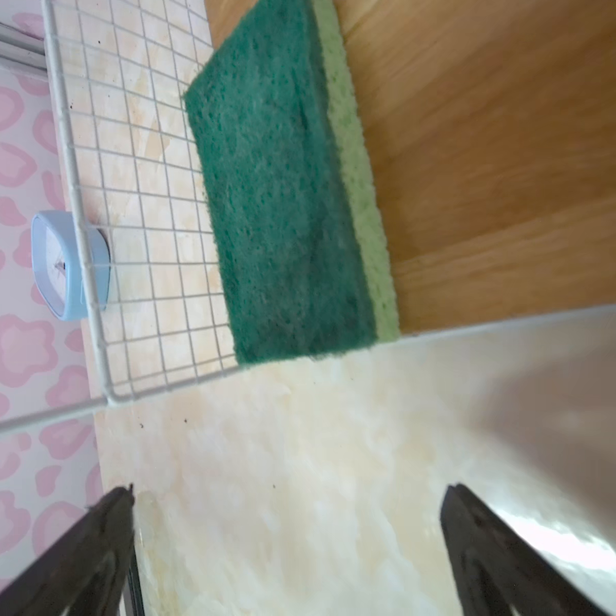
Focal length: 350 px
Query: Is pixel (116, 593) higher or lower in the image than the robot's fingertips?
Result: lower
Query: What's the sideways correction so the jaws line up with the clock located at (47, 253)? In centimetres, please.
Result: left 25.2
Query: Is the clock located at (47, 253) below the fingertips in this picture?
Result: no
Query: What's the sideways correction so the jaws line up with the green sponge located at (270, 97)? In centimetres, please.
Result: left 0.6
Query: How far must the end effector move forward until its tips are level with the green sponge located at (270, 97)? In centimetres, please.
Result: 7.5
